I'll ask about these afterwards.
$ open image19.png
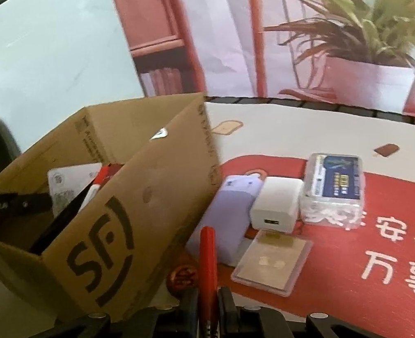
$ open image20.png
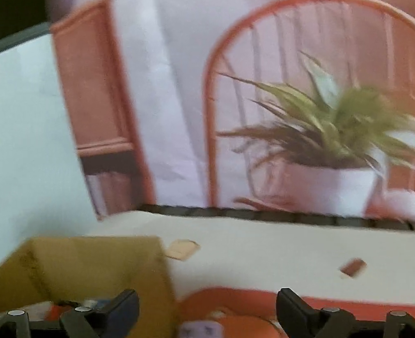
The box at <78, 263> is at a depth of 268mm.
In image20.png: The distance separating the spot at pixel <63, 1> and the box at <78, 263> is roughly 532mm.
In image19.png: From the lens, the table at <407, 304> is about 159mm away.
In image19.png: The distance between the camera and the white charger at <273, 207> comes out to 240mm.
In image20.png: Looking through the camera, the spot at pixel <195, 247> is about 405mm away.
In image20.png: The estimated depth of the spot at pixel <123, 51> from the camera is 501mm.
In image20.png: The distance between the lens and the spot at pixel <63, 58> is 562mm.
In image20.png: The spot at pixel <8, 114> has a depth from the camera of 907mm.
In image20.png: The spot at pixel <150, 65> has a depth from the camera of 494mm.
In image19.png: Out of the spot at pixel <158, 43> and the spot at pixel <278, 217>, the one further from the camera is the spot at pixel <158, 43>.
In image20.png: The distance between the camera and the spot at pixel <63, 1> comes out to 512mm.
